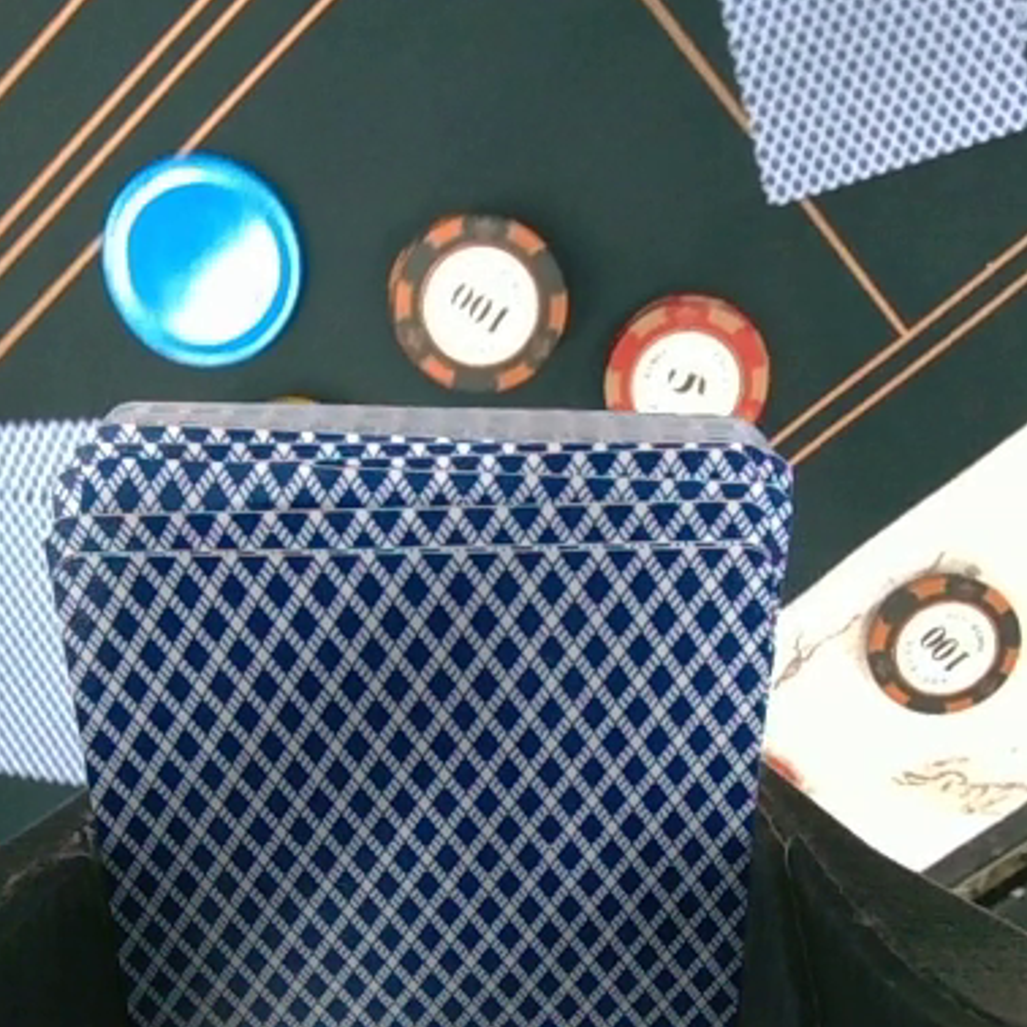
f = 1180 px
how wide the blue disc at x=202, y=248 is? 5 cm
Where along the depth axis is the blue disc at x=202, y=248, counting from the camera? 29 cm
